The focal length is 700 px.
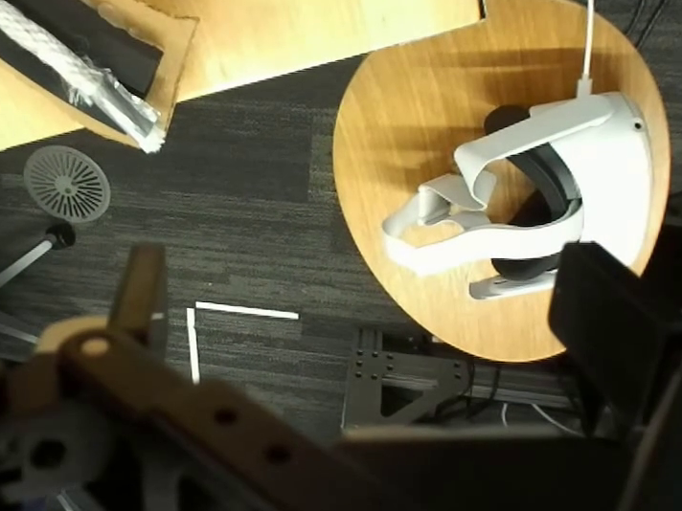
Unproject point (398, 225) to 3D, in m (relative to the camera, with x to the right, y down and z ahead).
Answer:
(0.053, -0.029, 0.667)

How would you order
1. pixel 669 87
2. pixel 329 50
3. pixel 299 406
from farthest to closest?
pixel 299 406, pixel 669 87, pixel 329 50

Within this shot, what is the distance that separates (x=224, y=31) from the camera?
512mm

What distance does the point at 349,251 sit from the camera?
1762mm

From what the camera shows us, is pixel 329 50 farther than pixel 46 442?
Yes

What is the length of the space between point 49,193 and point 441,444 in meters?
1.787

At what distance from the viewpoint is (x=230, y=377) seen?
6.810 ft

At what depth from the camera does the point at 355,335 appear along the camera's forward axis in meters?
1.934

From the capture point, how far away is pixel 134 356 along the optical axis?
10.7 cm

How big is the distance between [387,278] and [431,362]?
1.133 meters

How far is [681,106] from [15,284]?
67.19 inches

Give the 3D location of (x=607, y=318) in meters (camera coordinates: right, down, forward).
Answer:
(0.053, 0.013, 0.150)

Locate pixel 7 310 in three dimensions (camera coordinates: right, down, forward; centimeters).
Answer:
(-100.1, 16.7, 199.7)

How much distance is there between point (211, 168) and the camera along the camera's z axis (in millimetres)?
1637

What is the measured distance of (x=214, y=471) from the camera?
0.279 feet

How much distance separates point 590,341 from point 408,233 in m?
0.516

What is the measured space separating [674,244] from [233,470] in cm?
166.5

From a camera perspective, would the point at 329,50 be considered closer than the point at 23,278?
Yes

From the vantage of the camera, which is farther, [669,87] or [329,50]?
[669,87]

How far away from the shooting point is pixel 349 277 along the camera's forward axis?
71.42 inches

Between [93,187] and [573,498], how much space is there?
68.20 inches

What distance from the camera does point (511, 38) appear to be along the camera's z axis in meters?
0.597

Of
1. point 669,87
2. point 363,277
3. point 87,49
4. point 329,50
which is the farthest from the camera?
point 363,277
